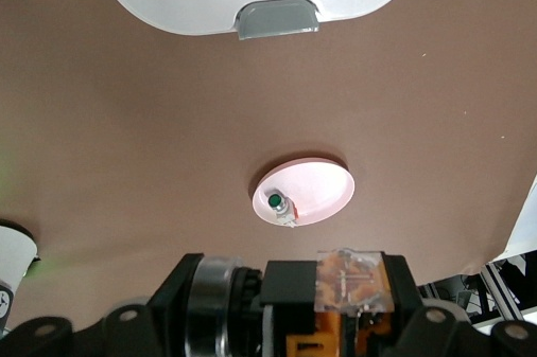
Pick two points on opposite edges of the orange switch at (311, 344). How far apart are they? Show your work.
True span ≈ 1.5 cm
Edge pixels: (286, 344), (339, 346)
Span in pixels = √((339 − 286)² + (346 − 344)²) = 53 px
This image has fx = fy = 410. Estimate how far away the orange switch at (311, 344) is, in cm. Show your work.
Distance from the camera = focal length × true span / span in pixels = 410 × 1.5 / 53 = 11.6 cm
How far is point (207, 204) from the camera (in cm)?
71.9
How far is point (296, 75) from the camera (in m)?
0.561
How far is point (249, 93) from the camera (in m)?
0.566
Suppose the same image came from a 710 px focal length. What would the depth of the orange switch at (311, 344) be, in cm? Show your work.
Distance from the camera = focal length × true span / span in pixels = 710 × 1.5 / 53 = 20.1 cm
